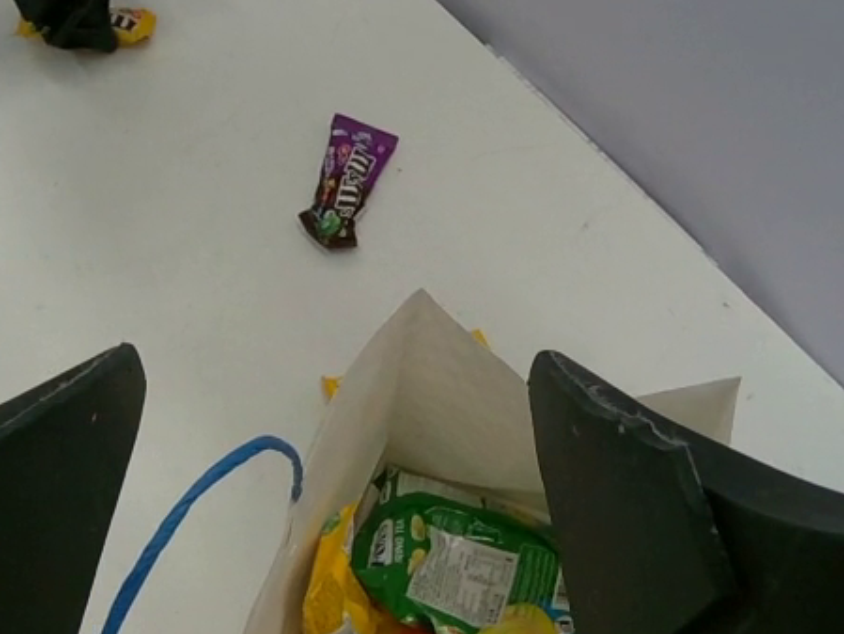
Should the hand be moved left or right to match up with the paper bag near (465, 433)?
Right.
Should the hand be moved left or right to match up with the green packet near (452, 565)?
Right.
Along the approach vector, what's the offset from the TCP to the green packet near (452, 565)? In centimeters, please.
6.9 centimeters.
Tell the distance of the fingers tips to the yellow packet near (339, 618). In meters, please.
0.274 meters.
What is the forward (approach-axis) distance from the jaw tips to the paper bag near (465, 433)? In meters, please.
0.108 meters.
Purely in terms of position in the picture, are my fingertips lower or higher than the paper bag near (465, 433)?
Higher.
